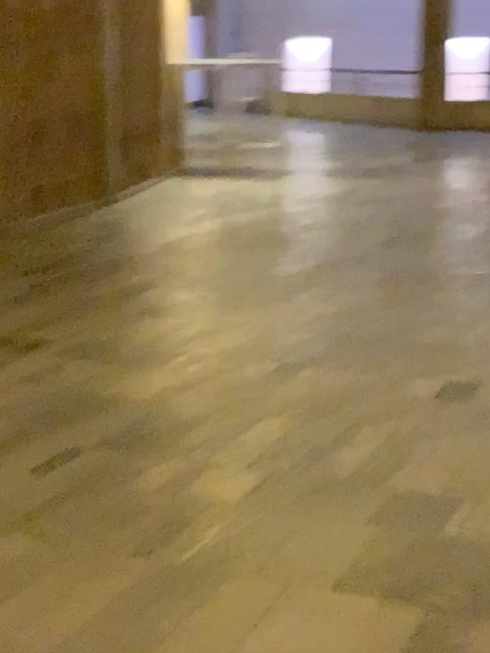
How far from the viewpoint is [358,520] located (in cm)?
357

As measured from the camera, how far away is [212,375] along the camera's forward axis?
497cm

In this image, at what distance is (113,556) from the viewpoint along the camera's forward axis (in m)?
3.32

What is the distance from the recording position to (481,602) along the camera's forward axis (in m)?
3.06

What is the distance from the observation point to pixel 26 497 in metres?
3.73

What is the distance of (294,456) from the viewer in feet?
13.5

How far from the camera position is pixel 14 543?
11.2ft
